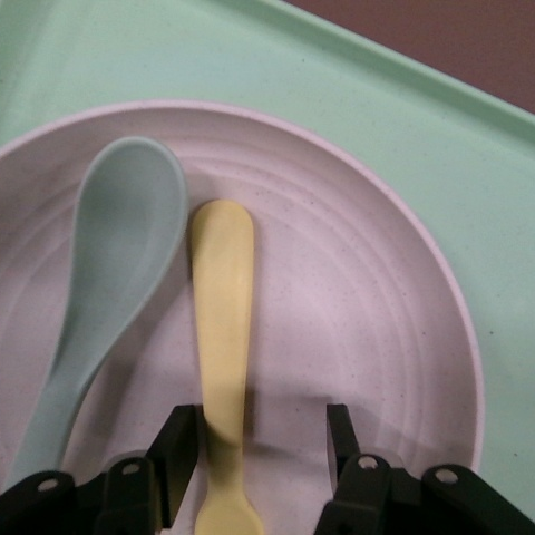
Which way in the image would the grey-green spoon at column 114, row 280 need to slide to cover the pale yellow fork at column 223, row 280, right or left?
Right
If every pixel's x is replaced by image width minus x, does the pale yellow fork at column 223, row 280 then sit to the right or left of the grey-green spoon at column 114, row 280?
Left
In a 1x2 grid whose cells are indexed by decreasing x, which cell contains the pale pink plate at column 365, row 323, column 0 or column 1?
Column 0
